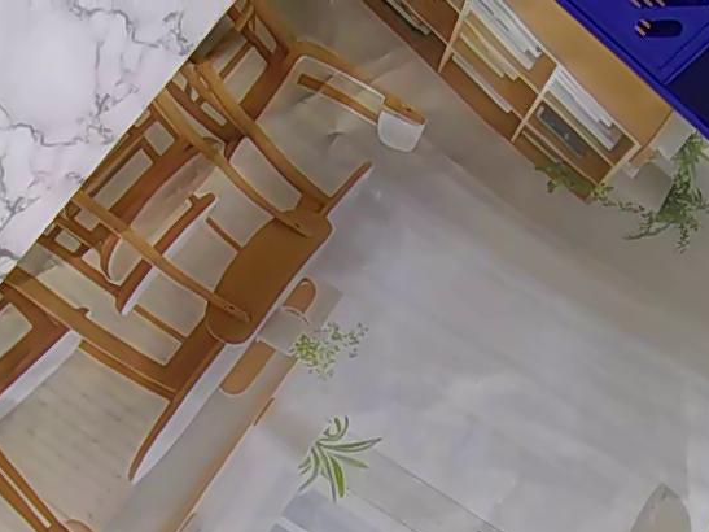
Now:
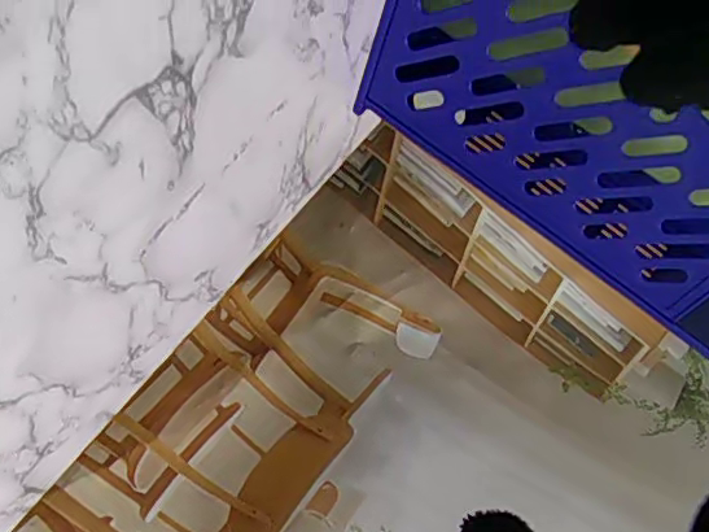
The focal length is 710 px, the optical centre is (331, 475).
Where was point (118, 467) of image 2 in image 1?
[91, 257]
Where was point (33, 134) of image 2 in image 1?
out of view
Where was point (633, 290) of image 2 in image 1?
[626, 48]
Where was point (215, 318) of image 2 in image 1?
[185, 98]
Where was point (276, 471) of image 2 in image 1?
[253, 267]
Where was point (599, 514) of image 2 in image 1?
[574, 316]
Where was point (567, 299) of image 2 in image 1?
[558, 89]
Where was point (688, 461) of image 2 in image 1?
[669, 265]
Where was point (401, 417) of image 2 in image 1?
[381, 213]
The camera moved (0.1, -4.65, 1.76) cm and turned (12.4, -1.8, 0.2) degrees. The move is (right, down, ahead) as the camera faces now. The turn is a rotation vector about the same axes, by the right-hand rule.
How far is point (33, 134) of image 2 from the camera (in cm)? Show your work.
In image 1: out of view, so can't triangulate
Depth by eye ≈ 22.5 cm
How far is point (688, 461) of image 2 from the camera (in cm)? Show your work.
In image 1: (669, 265)
Lens distortion: small
Without the rotation = (669, 265) rotated by (-12.4, 1.8, -0.2) degrees = (682, 421)
Disparity in y = 421 - 461 = -40 px
Pixels from centre = 421 - 475 = -54 px
Depth = (focal length * move down - pixels from centre * move ahead) / disparity = (710 * (-4.65) - (-54) * 1.76) / (-40) = (-3301.5 - (-95.04)) / (-40) = -3206.46 / (-40) = 80.2 cm
